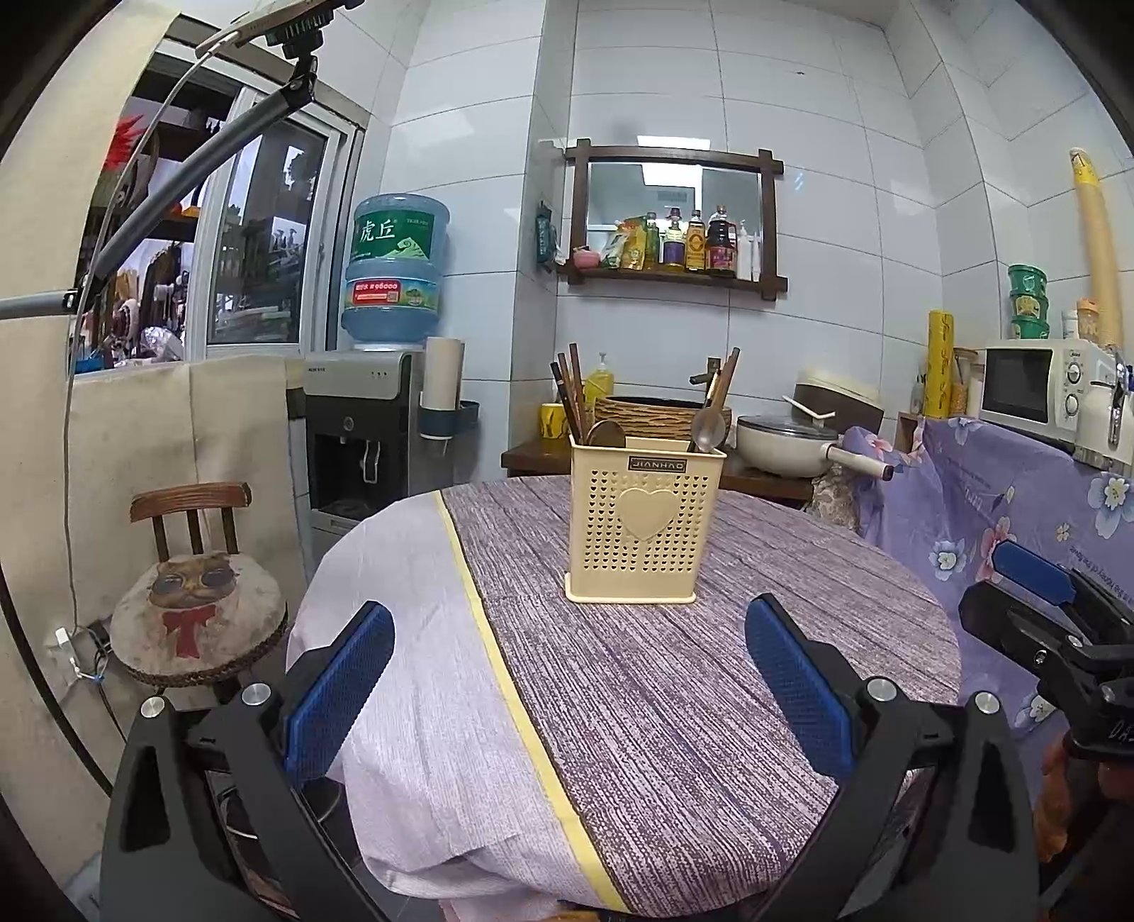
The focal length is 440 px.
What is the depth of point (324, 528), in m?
1.011
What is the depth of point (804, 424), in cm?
102.9
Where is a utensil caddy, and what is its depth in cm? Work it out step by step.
Position in the image: (643, 501)
Edges: (571, 517), (709, 524)
Apparent size = sqrt((709 - 571)^2 + (524 - 517)^2) = 138 px
Actual size ≈ 13.2 cm
Depth = focal length * actual size / apparent size = 440 * 13.2 / 138 = 42.1 cm
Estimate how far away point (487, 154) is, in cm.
97.9
